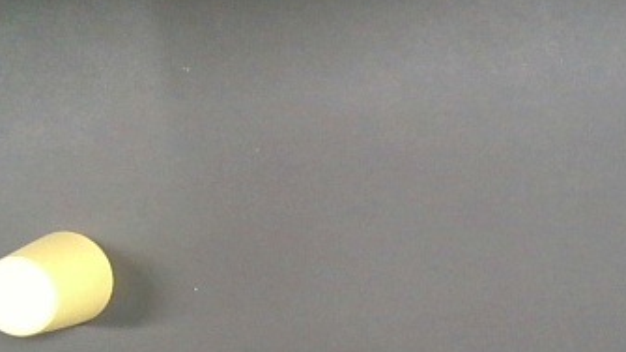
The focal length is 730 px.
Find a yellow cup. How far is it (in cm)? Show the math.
Location: (49, 287)
Edges: (32, 244), (60, 329)
Size in the image = sqrt((60 - 32)^2 + (329 - 244)^2) = 89 px
Actual size: about 6.6 cm
Distance from the camera = focal length * actual size / size in the image = 730 * 6.6 / 89 = 54.1 cm
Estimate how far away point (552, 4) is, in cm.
53.7
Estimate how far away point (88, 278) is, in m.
0.55
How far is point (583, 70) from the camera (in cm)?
54.4
